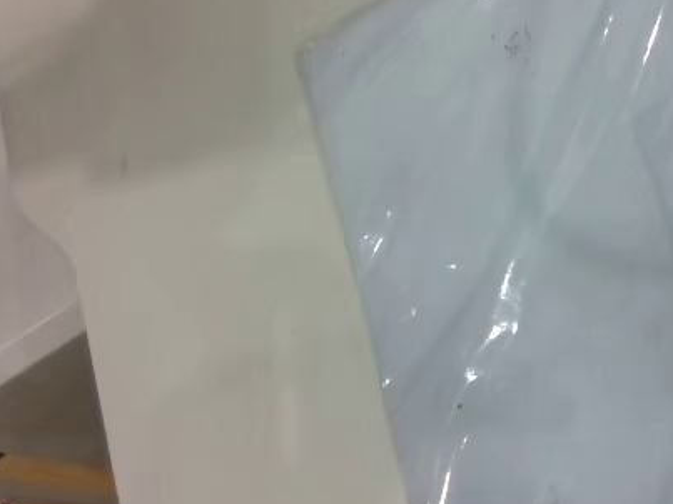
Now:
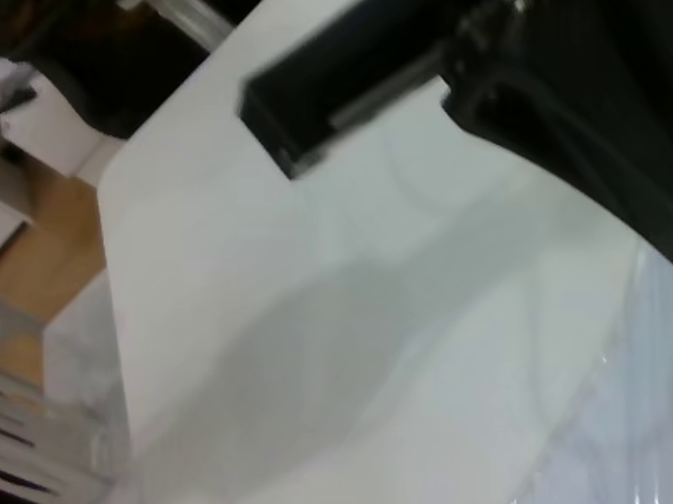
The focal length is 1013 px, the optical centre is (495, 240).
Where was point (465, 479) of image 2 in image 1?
[446, 184]
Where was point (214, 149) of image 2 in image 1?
out of view
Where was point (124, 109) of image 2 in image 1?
out of view
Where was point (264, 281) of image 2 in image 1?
out of view
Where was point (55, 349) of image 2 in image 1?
out of view
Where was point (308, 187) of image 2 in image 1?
out of view
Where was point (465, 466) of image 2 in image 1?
[447, 168]
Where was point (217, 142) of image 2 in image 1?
out of view
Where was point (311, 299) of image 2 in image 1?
out of view
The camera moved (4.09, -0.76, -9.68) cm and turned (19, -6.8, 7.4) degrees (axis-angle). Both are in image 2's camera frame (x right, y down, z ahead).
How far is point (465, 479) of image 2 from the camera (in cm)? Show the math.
Match in image 1: (446, 184)
Lens distortion: small
Without the rotation = (446, 184) rotated by (-19, 6.8, -7.4) degrees = (583, 526)
Shift in x = 583 - 465 = 118 px
Pixels from centre = 583 - 495 = 88 px
Depth = (focal length * move right - pixels from centre * move ahead) / shift = (1013 * 4.09 - 88 * (-9.68)) / 118 = (4143.17 - (-851.84)) / 118 = 4995.01 / 118 = 42.3 cm
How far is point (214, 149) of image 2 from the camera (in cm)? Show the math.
Match in image 1: out of view, so can't triangulate
Estimated depth ~ 71.3 cm
